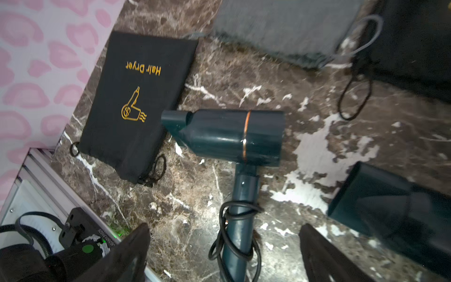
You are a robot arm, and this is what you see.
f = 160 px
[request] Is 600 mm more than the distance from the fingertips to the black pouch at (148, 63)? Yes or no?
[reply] Yes.
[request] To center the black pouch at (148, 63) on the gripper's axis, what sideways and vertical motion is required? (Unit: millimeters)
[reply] You'd move 149 mm left and 78 mm up.
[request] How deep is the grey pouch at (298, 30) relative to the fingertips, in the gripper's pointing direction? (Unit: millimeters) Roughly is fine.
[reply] 210 mm from the fingertips.
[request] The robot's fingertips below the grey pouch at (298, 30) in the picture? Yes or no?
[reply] Yes.
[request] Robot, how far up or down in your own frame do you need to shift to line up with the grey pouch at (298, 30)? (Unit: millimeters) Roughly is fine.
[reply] Offset is 120 mm up.
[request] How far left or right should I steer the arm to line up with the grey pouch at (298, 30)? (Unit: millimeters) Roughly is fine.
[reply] Something like 106 mm right.
